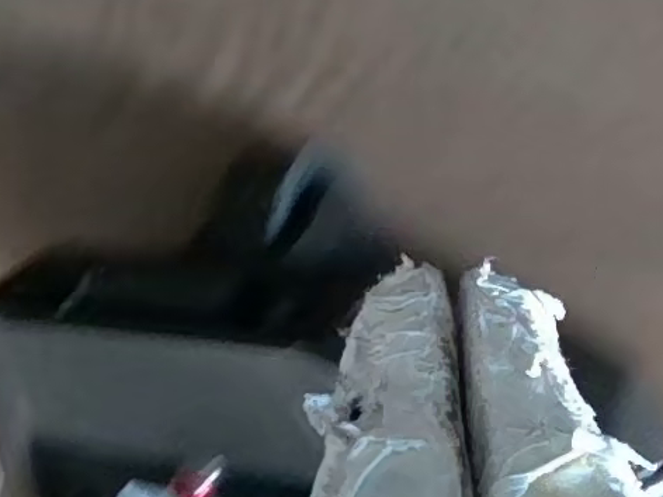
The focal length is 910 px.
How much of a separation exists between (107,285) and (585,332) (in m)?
0.338

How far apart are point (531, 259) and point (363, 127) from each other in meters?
0.151

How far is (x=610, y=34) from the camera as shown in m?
0.544

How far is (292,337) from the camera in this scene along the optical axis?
467 mm

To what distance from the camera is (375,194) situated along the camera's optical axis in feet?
2.210

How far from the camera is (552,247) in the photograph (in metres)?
0.635

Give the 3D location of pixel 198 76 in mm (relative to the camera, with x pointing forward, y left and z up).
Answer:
(685, 95, 123)

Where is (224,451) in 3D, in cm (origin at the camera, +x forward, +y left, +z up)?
(49.1, 5.8, -11.2)

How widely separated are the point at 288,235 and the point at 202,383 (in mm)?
162

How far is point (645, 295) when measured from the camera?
62.2 cm

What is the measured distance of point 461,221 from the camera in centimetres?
65.6

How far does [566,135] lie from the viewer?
587mm

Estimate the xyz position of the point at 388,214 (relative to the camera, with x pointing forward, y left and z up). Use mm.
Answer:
(679, -44, 24)

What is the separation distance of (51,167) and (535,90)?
1.405ft

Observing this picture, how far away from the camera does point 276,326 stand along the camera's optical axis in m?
0.479

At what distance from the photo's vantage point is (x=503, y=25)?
57.0 cm

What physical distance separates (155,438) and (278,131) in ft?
0.871
